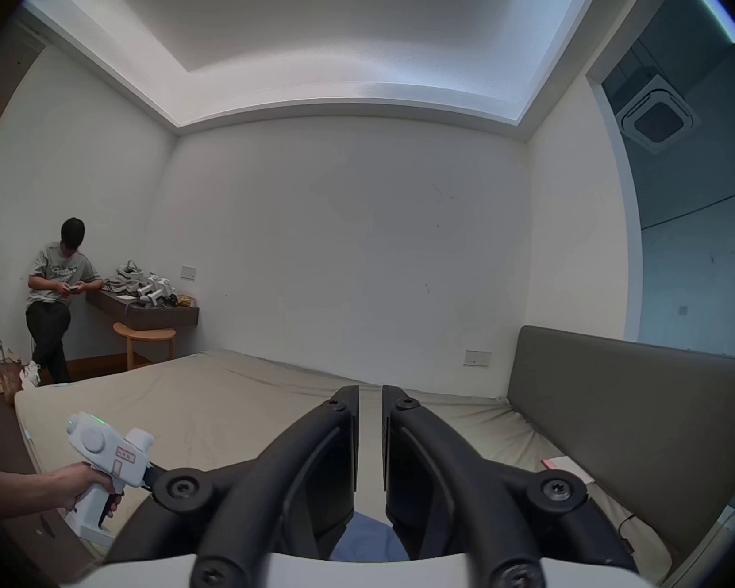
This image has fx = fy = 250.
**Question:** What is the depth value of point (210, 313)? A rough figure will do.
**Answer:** It's about 1.61 m away.

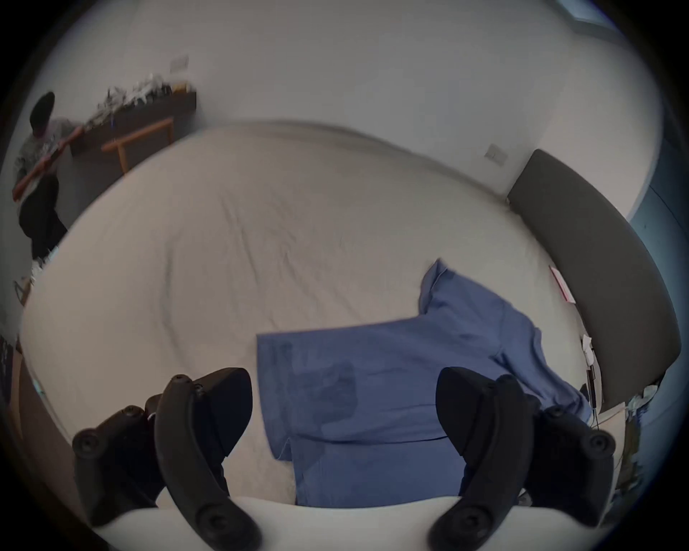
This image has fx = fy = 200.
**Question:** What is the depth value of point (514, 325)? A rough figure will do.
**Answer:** It's about 0.32 m away.

